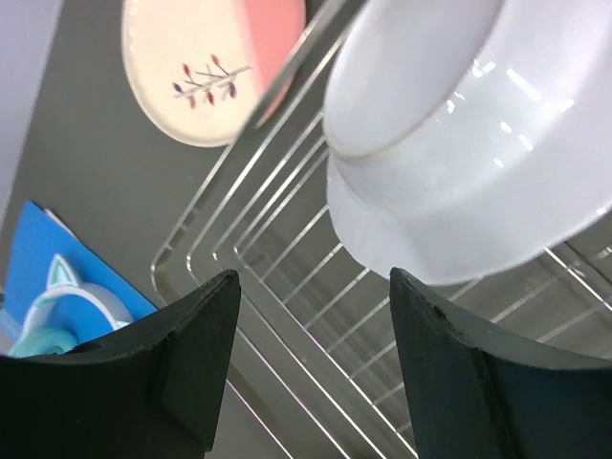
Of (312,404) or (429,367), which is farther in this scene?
(312,404)

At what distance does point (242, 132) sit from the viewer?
0.355 meters

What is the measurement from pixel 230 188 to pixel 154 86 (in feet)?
0.449

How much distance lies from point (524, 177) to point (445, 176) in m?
0.028

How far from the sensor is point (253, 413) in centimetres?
41.8

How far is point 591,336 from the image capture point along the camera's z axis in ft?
0.881

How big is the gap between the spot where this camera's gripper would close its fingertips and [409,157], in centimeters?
6.2

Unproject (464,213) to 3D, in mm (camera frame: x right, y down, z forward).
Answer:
(60, -6, 145)

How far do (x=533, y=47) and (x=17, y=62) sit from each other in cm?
55.5

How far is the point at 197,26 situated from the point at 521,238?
35.2cm

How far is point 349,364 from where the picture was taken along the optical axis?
1.167 ft

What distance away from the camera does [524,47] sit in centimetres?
11.9

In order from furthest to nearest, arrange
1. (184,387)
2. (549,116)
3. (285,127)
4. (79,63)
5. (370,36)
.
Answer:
(79,63) → (285,127) → (370,36) → (549,116) → (184,387)

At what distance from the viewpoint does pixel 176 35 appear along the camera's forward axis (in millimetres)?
367

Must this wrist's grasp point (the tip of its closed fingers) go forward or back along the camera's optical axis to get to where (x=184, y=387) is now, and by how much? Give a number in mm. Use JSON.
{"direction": "back", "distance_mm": 60}

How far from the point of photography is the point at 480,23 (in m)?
0.126

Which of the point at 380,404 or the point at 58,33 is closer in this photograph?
the point at 380,404

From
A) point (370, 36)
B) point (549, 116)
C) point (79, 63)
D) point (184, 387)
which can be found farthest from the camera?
point (79, 63)

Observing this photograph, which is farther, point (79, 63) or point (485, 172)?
point (79, 63)

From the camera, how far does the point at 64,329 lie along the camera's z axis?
521 millimetres

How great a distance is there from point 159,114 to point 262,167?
0.133 meters

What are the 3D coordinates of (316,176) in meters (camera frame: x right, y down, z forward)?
(0.005, -0.048, 0.336)

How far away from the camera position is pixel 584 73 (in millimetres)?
115

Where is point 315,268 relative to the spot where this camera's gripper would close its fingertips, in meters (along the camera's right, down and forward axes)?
(0.003, 0.017, 0.203)

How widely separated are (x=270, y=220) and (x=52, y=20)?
0.371m

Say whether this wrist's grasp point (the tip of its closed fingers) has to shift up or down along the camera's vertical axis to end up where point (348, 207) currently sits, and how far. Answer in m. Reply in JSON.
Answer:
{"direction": "up", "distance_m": 0.032}

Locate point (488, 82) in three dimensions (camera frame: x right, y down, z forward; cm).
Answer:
(6.0, -5.0, 12.5)
